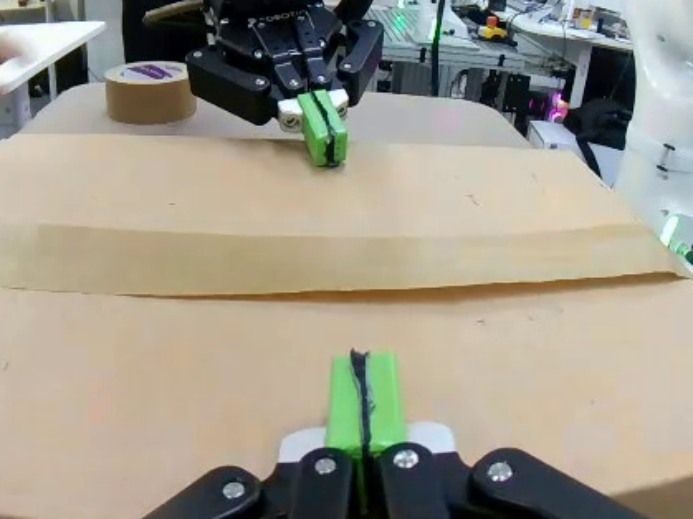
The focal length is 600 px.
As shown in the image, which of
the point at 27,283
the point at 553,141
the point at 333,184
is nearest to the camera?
the point at 27,283

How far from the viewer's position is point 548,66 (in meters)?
2.148

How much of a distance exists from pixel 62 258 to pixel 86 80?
3913 millimetres

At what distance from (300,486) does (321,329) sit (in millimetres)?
96

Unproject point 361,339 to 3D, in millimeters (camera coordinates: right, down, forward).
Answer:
(5, 25, 188)

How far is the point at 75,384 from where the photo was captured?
0.152 meters

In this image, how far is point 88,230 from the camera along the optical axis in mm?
220

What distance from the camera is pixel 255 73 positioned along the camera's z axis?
1.067ft

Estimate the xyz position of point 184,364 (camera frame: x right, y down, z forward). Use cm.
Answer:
(-4.6, 3.0, 16.5)

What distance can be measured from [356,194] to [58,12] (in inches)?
149.14

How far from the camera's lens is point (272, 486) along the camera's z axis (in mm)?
103

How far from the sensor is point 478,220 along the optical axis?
0.890 feet

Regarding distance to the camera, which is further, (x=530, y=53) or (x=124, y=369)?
(x=530, y=53)

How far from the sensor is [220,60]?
33.9 centimetres

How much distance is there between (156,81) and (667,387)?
60.2cm

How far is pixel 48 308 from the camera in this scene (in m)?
0.177

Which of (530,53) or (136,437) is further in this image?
(530,53)

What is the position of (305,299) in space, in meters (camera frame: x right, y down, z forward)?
(-0.014, 0.014, 0.210)

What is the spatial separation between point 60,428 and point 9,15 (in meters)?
4.014

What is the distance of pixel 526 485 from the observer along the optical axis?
0.097 meters

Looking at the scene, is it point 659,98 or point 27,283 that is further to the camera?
point 659,98

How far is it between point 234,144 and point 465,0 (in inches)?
100.38

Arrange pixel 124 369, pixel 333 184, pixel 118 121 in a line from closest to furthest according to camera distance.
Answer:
pixel 124 369 < pixel 333 184 < pixel 118 121
